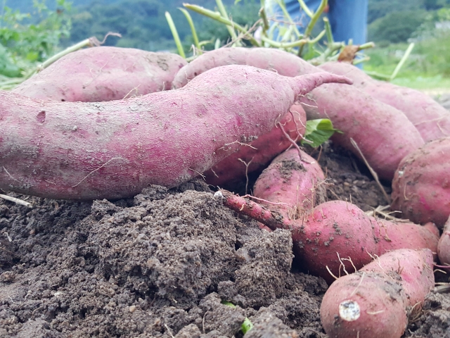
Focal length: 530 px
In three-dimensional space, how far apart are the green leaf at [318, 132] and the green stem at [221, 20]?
15.9 centimetres.
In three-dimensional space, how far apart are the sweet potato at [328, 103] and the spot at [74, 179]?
21.2 centimetres.
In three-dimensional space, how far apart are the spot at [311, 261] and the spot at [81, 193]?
14.2 centimetres.
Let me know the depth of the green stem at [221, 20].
48.9 centimetres.
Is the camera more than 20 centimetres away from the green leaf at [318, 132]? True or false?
True.
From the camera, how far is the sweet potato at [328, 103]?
41.7 centimetres.
